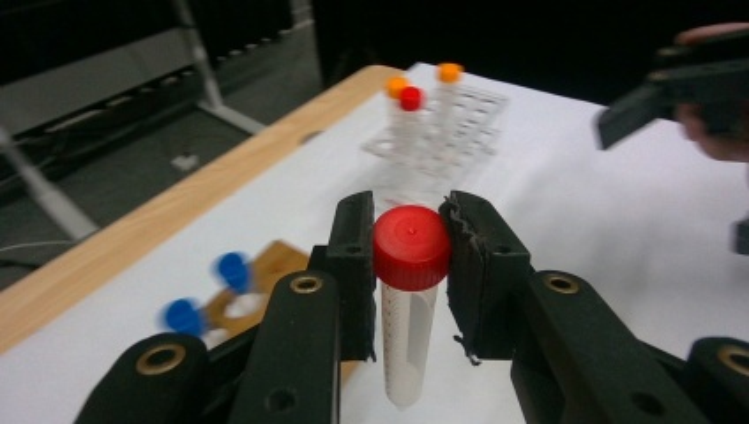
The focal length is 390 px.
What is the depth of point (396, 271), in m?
0.088
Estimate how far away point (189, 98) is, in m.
1.906
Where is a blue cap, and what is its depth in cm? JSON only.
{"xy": [182, 315], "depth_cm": 17.2}
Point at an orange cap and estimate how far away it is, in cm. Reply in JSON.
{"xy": [451, 69], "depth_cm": 34.6}
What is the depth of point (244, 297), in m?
0.219
